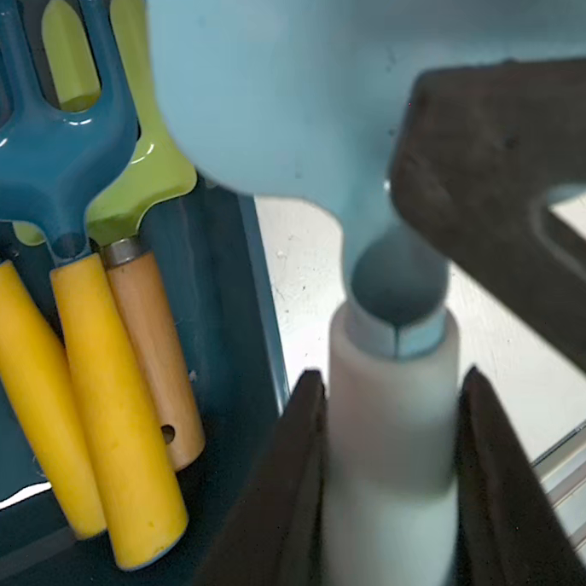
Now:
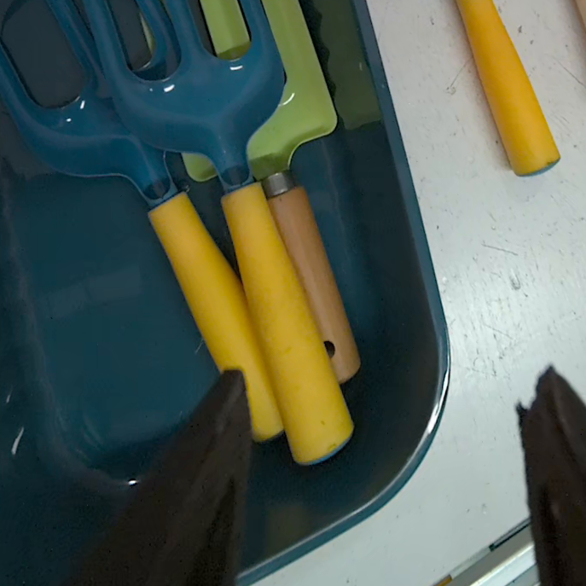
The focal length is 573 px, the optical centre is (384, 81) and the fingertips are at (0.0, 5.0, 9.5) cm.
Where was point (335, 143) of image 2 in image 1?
[194, 203]
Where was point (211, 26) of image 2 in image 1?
[55, 72]
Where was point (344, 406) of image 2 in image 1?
[179, 500]
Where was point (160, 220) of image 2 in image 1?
out of view
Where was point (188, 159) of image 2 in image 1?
[14, 223]
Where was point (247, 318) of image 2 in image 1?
[73, 407]
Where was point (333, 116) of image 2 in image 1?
[194, 174]
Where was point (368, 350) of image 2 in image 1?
[218, 421]
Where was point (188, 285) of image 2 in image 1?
[5, 369]
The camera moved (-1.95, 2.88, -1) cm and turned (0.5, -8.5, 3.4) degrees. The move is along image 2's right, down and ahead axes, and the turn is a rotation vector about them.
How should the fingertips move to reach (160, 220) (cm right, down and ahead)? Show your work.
Same point in image 1: out of view, so can't triangulate
Estimated depth ≈ 23.8 cm
Right of the camera ≈ -9.3 cm
Down from the camera ≈ 5.4 cm
From the fingertips = (right, down, depth) − fingertips = (-9.3, 5.4, 23.8) − (0.0, 5.0, 9.5) = (-9.3, 0.4, 14.3) cm
Between the fingers? no
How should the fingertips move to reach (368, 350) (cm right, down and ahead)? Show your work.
Same point in image 1: (218, 421)
Lens distortion: small
Corrected for the turn = (218, 421) rotated by (-0.5, 8.5, -3.4) degrees = (326, 425)
Parallax in y = 425 − 350 = 75 px
Pixels from centre = 425 − 81 = 344 px
Depth = (focal length × move down − pixels from centre × move ahead) / parallax = (573 × 2.88 − 344 × (-1)) / 75 = (1650.24 − (-344)) / 75 = 1994.24 / 75 = 26.6 cm
Right of the camera ≈ -0.7 cm
Down from the camera ≈ 11.6 cm
From the fingertips = (right, down, depth) − fingertips = (-0.7, 11.6, 26.6) − (0.0, 5.0, 9.5) = (-0.7, 6.6, 17.1) cm
Between the fingers? no
